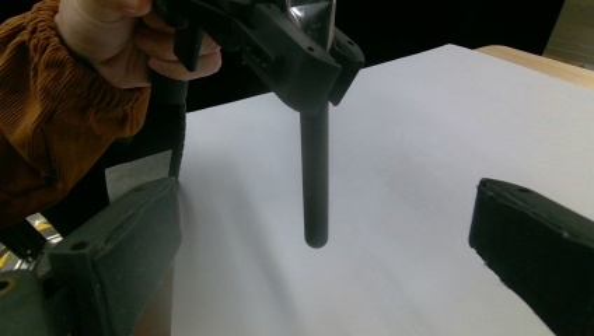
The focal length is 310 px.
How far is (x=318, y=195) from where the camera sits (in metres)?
0.14

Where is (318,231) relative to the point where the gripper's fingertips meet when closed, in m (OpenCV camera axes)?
(0.002, 0.025, 0.037)

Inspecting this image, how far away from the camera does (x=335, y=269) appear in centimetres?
23.3

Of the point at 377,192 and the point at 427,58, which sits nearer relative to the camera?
the point at 377,192

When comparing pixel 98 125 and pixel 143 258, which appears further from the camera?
pixel 98 125

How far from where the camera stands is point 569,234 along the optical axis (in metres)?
0.06

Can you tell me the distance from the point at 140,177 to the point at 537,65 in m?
1.66

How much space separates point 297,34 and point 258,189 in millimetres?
229

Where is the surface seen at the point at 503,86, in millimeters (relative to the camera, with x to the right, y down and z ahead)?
(277, -109, 405)

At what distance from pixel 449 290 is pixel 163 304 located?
209 mm

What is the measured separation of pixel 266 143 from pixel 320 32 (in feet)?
0.92

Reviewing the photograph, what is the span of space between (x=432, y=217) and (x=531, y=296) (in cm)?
19.4

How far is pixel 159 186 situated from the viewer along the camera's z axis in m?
0.08

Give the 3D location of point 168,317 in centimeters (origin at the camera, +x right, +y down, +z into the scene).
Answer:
(-9.5, 11.2, 22.6)

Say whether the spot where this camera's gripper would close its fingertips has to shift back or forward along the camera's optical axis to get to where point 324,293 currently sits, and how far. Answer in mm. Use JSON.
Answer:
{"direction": "forward", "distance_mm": 107}

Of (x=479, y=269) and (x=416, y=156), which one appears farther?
(x=416, y=156)

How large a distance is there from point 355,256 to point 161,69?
0.19m

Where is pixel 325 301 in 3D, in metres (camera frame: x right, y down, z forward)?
(0.021, 0.095, 0.214)

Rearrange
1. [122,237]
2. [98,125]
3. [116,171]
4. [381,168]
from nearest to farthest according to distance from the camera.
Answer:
[122,237], [98,125], [381,168], [116,171]

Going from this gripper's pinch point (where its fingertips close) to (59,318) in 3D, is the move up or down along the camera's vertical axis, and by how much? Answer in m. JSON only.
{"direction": "down", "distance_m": 0.018}

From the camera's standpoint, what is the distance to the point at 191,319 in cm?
21.9

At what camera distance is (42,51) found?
19.3cm

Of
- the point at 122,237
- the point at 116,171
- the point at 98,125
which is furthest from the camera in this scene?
the point at 116,171

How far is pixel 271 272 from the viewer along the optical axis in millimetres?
240

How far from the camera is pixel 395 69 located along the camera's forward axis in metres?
0.51

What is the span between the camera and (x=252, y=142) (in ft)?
1.30

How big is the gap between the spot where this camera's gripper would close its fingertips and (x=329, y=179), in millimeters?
205
